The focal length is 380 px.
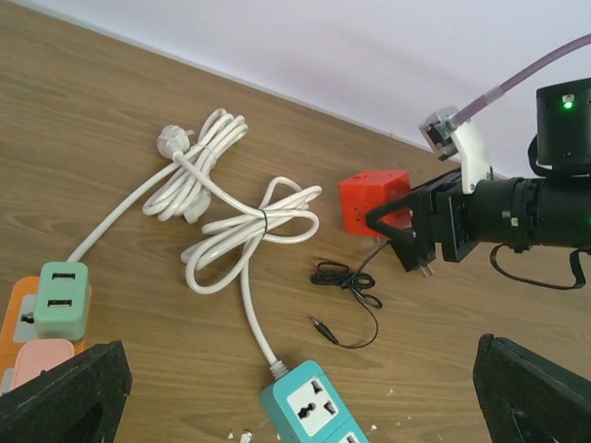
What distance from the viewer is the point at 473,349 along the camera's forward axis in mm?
440

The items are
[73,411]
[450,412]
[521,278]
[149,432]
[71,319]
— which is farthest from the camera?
[521,278]

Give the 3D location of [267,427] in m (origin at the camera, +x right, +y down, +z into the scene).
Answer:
(-0.022, 0.167, 0.305)

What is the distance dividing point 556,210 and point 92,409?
320 mm

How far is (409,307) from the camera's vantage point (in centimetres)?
43.6

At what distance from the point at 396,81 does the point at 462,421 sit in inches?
17.89

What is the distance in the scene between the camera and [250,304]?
349mm

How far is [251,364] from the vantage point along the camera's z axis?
32.8cm

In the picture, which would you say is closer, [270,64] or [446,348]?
[446,348]

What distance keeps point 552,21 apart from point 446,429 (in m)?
0.521

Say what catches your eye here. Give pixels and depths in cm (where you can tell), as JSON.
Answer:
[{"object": "black plug", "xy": [417, 261]}, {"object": "cube", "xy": [370, 200], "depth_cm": 39.9}, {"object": "teal power strip", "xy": [317, 411], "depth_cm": 29.7}, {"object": "bundled white cord", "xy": [233, 222]}]

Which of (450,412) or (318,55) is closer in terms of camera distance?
(450,412)

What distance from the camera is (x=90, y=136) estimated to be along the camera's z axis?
15.50 inches

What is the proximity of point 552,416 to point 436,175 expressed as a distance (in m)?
0.589

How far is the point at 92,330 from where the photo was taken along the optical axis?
0.965 ft

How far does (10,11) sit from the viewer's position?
0.447 metres

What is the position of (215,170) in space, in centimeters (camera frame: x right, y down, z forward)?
(-9.1, -5.7, 43.5)

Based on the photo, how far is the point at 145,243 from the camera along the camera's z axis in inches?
13.87
